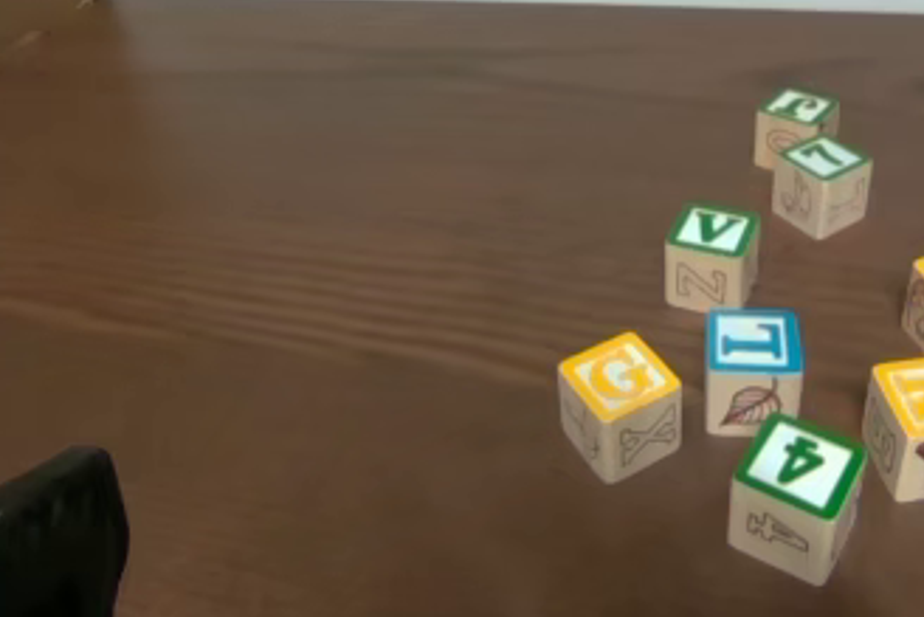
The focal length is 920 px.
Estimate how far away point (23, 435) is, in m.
0.33
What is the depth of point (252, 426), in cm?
32.5
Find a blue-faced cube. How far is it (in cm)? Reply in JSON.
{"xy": [756, 336], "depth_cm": 30.3}
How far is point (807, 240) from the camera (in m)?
0.39
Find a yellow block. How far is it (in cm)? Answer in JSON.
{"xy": [618, 373], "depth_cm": 29.4}
